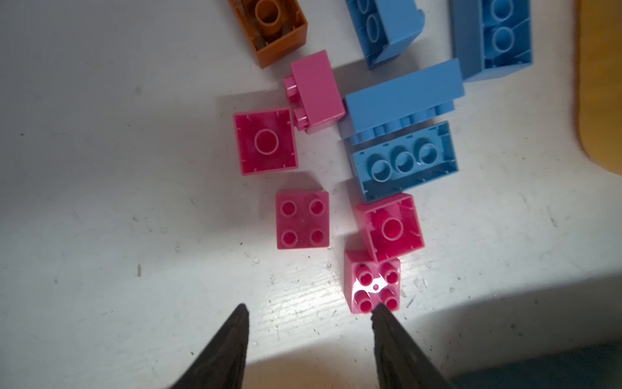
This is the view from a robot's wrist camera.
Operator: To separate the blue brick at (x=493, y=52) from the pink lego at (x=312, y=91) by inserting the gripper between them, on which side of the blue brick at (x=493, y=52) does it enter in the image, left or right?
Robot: Left
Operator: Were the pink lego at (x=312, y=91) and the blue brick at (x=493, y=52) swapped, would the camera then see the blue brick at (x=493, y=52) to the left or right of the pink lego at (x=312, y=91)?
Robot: Left
